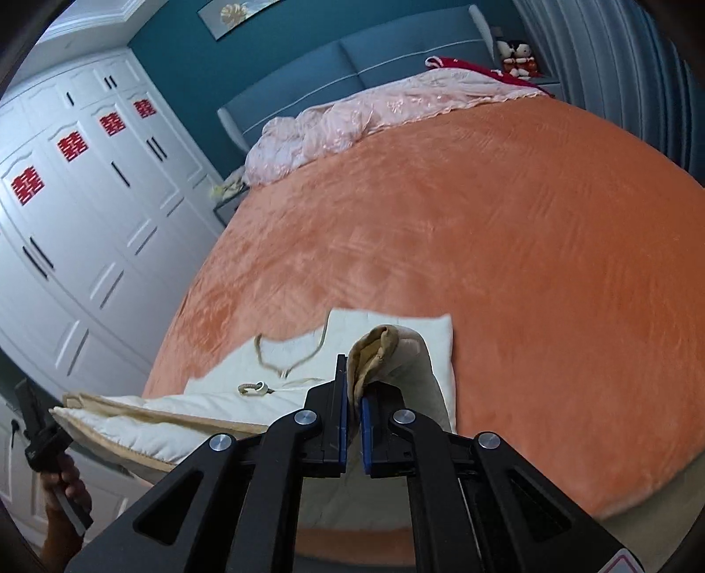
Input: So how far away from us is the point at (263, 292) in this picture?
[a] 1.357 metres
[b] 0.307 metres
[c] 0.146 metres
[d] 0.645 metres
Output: [d]
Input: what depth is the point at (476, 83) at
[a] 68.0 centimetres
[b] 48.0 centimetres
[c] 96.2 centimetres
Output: [c]
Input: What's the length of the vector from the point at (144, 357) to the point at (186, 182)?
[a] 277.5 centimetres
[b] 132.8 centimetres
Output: [b]
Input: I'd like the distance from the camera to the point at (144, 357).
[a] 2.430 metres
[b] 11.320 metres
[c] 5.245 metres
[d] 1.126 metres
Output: [d]
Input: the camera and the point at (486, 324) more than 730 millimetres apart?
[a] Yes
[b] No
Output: [b]
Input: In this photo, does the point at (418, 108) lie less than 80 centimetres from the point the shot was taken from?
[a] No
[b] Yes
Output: [a]
